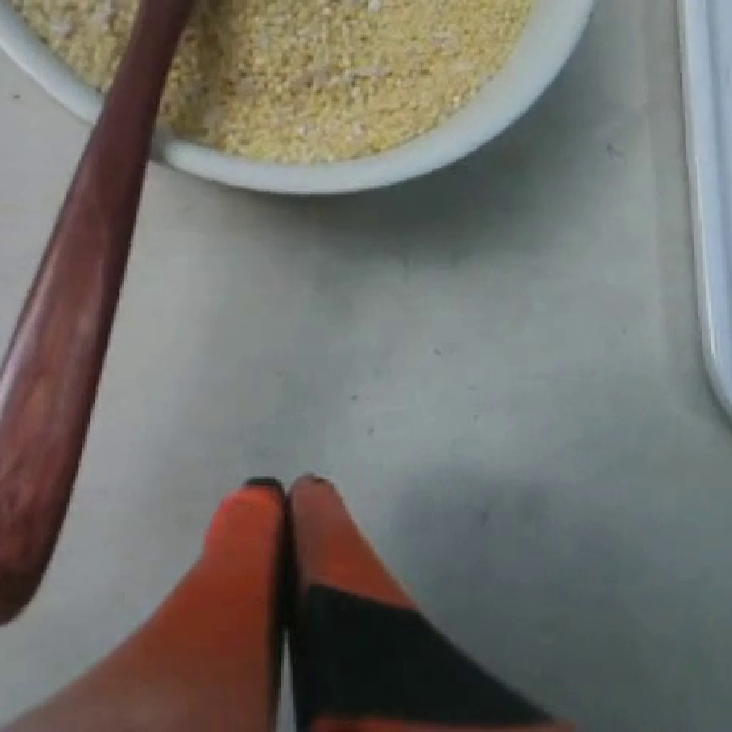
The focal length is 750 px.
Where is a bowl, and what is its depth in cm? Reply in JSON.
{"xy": [348, 176], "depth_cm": 12.9}
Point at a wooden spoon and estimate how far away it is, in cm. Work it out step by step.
Location: (16, 491)
Endpoints: (27, 295), (112, 320)
Apparent size = √((112 - 27)² + (320 - 295)²) = 89 px
True size ≈ 1.2 cm
Distance from the camera = focal length · true size / apparent size = 750 · 1.2 / 89 = 10.1 cm
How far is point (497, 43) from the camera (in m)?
0.148
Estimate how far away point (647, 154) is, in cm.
20.4
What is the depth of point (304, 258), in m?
0.181
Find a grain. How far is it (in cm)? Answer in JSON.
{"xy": [276, 80], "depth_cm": 14.0}
